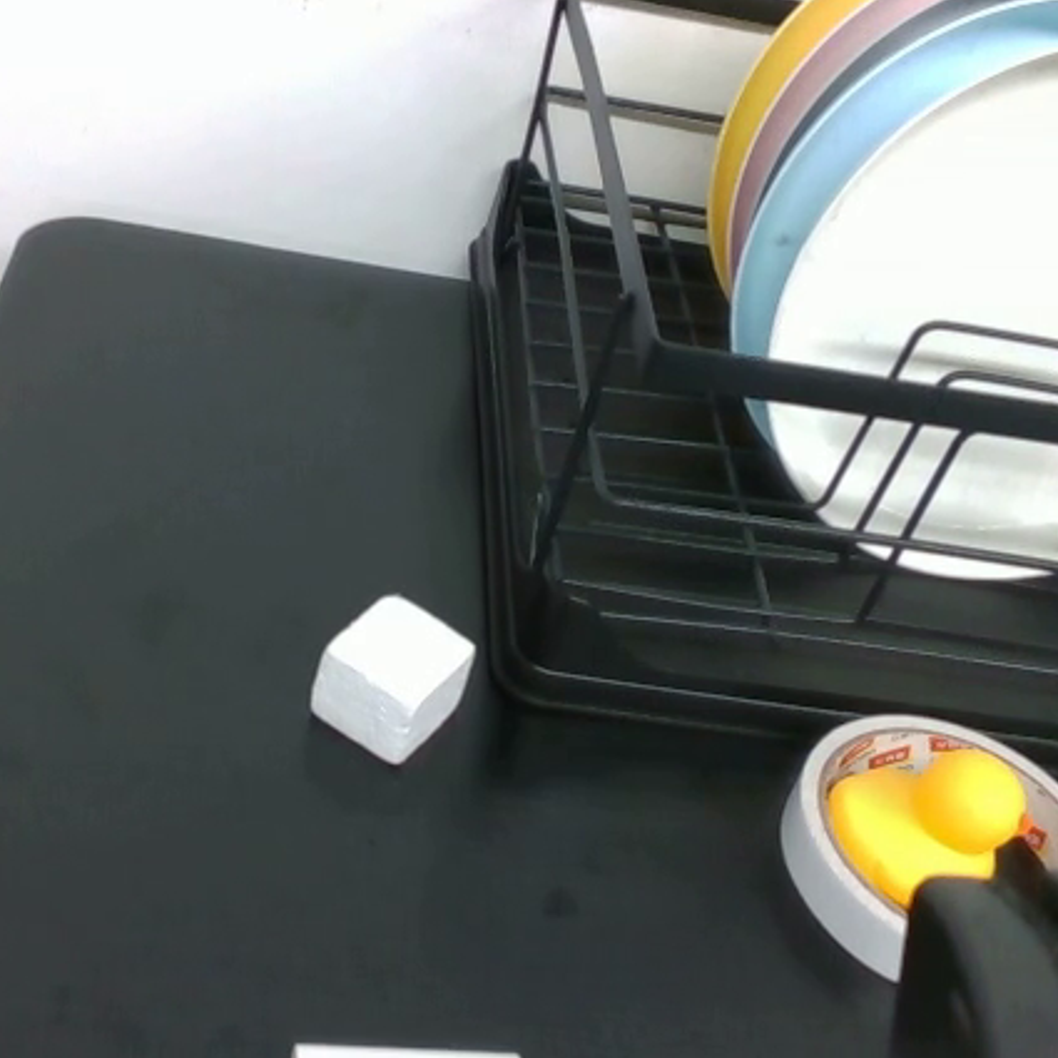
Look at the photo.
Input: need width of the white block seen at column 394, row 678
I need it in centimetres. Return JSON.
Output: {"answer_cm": 4.4}
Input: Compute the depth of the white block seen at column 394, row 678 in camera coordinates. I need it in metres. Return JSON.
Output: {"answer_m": 0.447}
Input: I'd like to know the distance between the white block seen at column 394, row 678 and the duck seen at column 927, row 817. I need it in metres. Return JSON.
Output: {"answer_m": 0.162}
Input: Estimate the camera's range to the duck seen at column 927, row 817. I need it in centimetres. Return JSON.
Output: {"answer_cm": 44.4}
